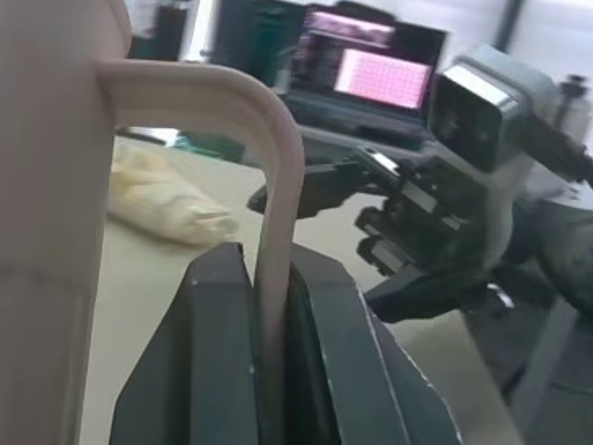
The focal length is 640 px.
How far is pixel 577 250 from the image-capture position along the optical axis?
1.205 feet

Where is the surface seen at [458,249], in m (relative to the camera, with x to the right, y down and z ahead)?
(0.079, 0.013, 0.329)

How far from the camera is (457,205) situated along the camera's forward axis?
0.325m

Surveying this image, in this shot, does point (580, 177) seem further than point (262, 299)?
Yes

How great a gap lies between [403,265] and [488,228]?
0.154 feet

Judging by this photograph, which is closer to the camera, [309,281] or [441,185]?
[309,281]

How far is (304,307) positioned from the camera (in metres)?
0.076

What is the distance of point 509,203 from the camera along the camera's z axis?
32.1cm

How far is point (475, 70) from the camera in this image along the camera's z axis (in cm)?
30.1

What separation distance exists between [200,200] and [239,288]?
1.351 ft

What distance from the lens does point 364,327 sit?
72mm

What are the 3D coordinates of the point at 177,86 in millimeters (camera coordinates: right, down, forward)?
(-16, -19, 86)

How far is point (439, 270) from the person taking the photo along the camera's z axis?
333mm

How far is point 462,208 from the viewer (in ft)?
1.064

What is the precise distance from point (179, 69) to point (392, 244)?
27.8 centimetres

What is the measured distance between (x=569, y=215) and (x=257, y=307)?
1.057 feet

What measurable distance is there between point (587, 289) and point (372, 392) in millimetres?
338

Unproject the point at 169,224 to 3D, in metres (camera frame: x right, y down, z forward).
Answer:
(-0.090, 0.002, 0.448)

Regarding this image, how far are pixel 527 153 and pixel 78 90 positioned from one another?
0.255 m

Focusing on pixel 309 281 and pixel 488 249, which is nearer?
pixel 309 281

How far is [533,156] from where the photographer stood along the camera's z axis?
0.986ft
